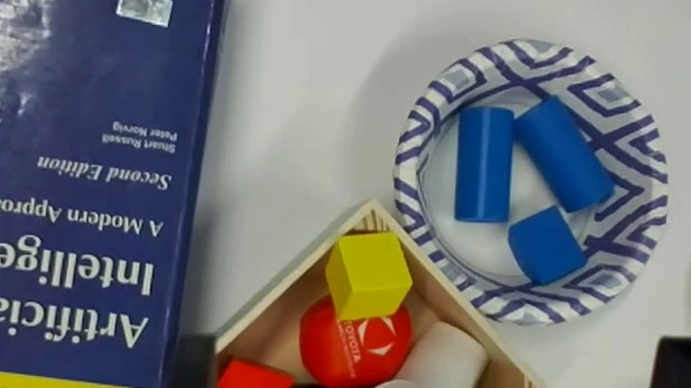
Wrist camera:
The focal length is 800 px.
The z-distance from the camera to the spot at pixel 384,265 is 39 centimetres.
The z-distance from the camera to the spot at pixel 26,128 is 38 centimetres.
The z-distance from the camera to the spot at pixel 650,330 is 49 centimetres.
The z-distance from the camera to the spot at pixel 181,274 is 39 centimetres.
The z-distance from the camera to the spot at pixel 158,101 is 40 centimetres.
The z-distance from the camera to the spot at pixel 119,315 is 38 centimetres.
